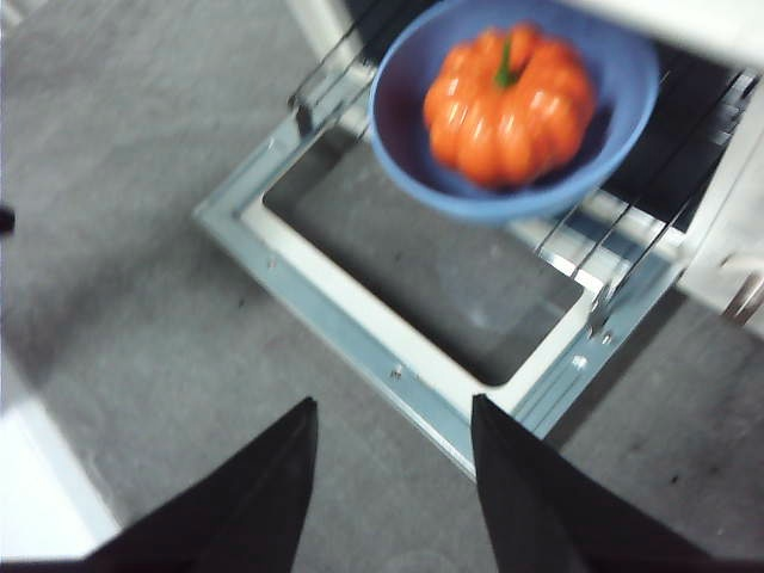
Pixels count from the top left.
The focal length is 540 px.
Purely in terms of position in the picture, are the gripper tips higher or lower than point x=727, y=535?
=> higher
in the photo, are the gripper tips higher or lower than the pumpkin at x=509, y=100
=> lower
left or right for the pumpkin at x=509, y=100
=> right
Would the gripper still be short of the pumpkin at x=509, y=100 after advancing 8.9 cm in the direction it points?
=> yes
